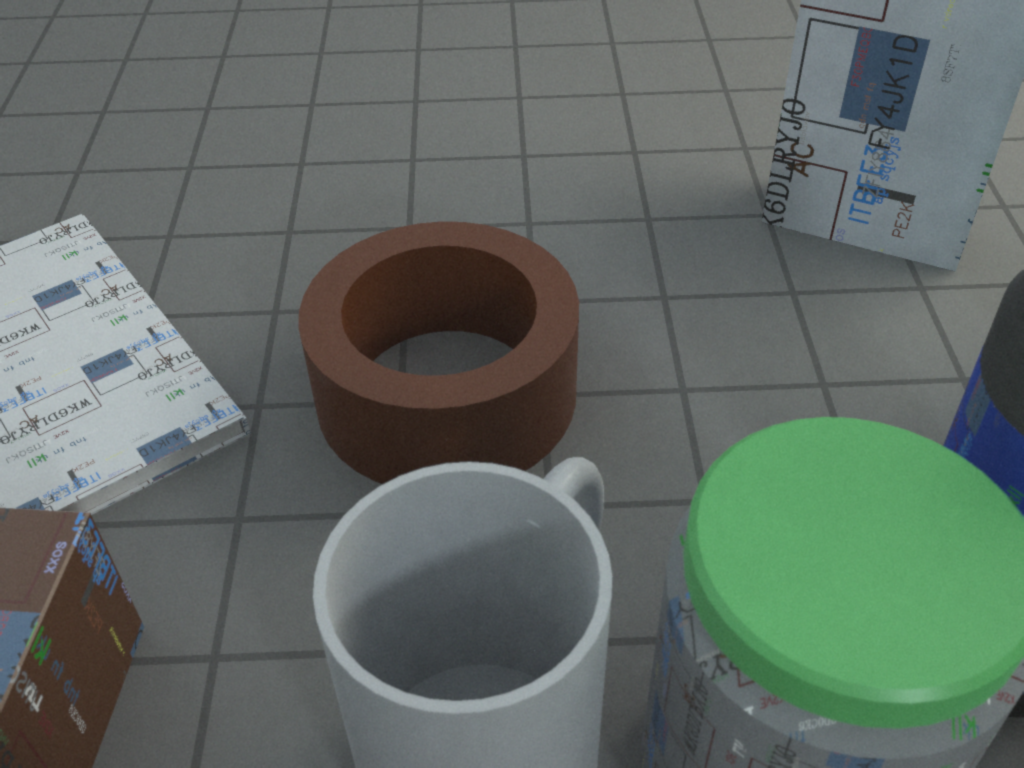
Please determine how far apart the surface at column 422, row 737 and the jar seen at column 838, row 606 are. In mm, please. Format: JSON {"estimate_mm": 99}
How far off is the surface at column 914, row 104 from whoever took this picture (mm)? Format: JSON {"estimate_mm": 461}
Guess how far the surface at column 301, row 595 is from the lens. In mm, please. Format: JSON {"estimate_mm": 388}
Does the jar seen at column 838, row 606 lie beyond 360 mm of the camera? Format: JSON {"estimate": false}
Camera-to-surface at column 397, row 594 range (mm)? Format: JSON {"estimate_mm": 318}
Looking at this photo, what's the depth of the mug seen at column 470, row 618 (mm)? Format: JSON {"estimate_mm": 342}
